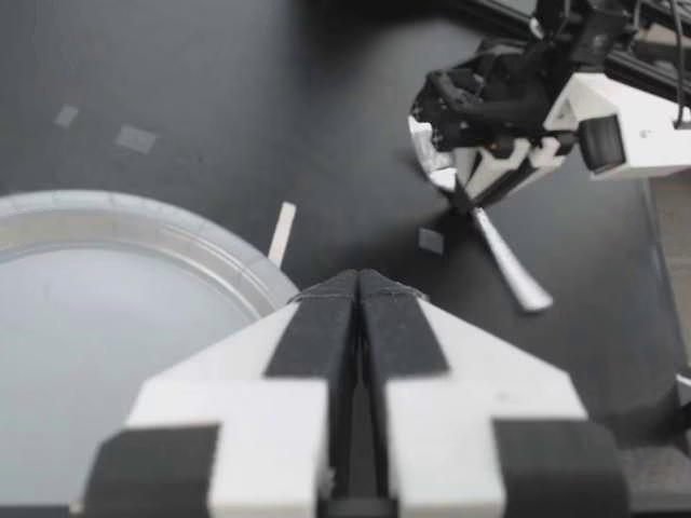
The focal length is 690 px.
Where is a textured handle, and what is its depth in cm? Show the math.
Pixel: (533, 299)
Endpoints: (475, 223), (543, 310)
Apparent span = √((543 - 475)² + (310 - 223)²) = 110 px
Physical span ≈ 7.0 cm
Depth = focal length × physical span / apparent span = 690 × 7.0 / 110 = 43.9 cm
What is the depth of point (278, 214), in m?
0.39
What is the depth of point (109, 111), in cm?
39.3
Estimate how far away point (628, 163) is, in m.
0.30
